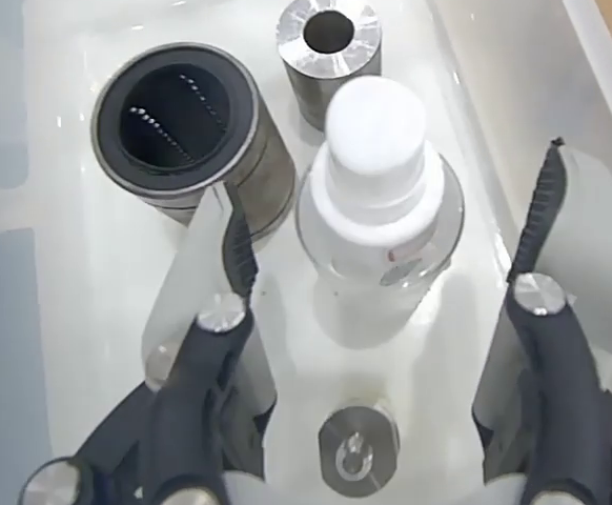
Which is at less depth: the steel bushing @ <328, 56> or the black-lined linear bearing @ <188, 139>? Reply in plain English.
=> the steel bushing
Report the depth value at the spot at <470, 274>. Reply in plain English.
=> It's roughly 19.8 cm from the lens.
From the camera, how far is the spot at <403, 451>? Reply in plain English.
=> It's about 19.2 cm away.
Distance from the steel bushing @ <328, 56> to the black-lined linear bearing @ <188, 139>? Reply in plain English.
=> Just about 6.4 cm.
